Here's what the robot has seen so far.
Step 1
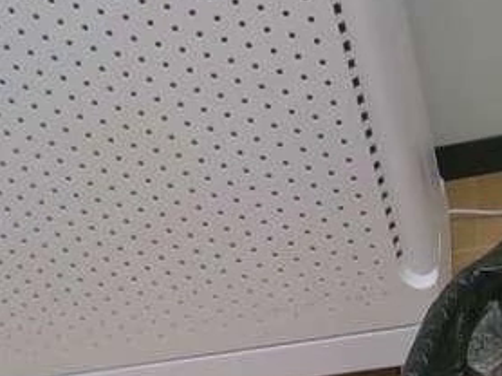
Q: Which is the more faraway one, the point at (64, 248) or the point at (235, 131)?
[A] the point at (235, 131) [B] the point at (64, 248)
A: B
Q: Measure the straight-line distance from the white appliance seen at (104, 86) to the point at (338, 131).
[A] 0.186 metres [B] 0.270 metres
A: A
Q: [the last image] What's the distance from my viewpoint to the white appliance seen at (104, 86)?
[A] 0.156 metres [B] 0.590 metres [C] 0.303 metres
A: B
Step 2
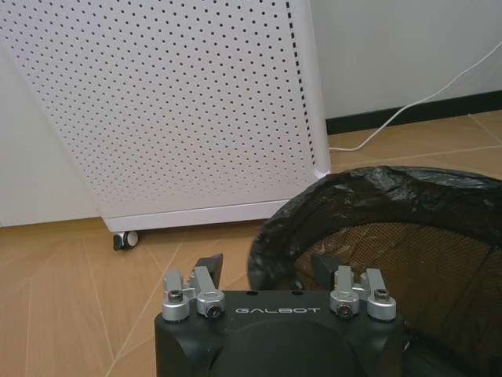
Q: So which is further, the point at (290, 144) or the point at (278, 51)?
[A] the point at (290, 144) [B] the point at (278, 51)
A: A
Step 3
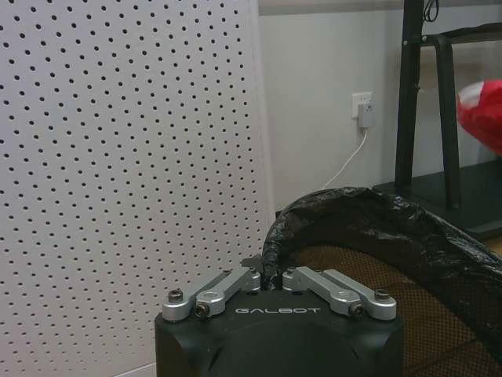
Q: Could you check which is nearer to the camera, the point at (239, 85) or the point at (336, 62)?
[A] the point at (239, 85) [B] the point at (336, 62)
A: A
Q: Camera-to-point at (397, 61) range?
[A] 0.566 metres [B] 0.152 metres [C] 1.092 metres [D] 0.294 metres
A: C
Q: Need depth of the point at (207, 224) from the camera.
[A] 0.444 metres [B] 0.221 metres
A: A
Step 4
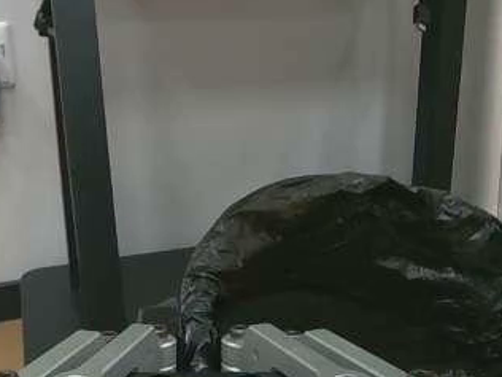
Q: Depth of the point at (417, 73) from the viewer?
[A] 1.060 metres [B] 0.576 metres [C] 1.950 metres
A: A
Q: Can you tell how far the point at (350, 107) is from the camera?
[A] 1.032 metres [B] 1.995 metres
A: A
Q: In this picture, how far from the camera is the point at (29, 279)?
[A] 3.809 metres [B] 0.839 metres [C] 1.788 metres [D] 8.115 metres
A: B
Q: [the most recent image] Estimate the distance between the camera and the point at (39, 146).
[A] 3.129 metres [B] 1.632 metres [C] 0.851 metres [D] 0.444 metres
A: C
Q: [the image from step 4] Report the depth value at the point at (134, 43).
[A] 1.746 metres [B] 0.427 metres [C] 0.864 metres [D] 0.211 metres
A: C
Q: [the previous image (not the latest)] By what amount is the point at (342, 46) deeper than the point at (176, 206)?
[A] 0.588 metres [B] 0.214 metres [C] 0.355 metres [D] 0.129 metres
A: A
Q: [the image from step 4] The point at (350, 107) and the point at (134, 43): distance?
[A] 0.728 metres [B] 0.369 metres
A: B
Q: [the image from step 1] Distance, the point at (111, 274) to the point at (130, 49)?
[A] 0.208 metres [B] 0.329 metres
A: A
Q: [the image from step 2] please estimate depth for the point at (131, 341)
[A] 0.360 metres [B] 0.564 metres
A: B
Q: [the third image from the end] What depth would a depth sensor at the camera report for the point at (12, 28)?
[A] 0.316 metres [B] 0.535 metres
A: B
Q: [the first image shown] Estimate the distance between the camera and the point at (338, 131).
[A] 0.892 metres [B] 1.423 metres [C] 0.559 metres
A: C
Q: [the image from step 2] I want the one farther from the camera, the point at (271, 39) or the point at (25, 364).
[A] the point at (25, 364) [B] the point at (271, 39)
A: A
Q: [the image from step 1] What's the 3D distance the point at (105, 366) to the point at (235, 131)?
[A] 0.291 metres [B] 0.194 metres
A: A
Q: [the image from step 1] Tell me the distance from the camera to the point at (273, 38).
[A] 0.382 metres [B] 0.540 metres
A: B
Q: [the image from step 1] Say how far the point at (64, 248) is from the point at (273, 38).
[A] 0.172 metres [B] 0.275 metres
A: B
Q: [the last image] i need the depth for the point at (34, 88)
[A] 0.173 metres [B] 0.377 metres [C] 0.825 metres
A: C
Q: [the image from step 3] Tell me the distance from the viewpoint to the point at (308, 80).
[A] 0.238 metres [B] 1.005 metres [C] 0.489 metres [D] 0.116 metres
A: B
